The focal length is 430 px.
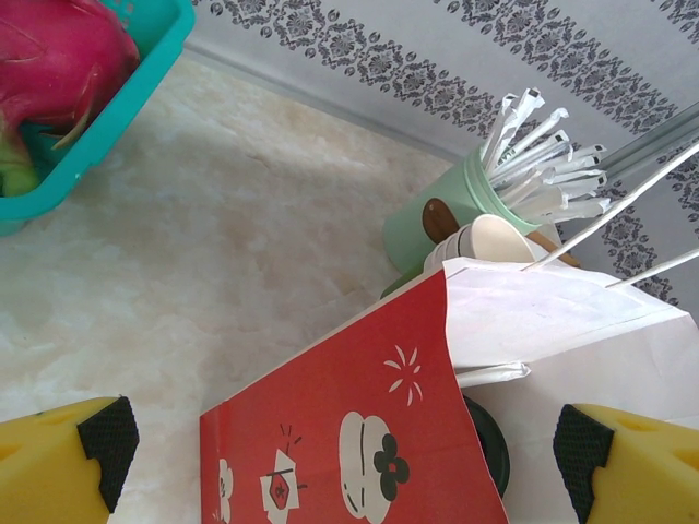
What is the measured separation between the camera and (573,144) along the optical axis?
75.9cm

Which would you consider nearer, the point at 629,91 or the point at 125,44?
the point at 125,44

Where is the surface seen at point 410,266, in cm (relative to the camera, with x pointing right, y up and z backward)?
(7.9, -0.1, -50.3)

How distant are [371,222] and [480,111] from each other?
0.941 feet

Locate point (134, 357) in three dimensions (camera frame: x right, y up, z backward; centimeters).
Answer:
(-15.7, -6.9, -32.3)

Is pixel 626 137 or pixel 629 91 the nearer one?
pixel 629 91

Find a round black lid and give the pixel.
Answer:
(489,445)

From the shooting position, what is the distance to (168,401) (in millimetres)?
323

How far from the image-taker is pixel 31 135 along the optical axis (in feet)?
1.09

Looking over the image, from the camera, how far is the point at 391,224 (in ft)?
1.70

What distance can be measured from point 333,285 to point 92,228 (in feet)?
0.75

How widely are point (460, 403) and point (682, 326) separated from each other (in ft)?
0.68

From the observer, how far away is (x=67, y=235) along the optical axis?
333 mm

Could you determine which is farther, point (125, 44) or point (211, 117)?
point (211, 117)

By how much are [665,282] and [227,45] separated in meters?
0.77

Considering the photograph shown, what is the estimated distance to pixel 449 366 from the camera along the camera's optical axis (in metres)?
0.13

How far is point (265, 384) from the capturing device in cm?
23.6

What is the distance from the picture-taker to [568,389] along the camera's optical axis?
30.4 centimetres
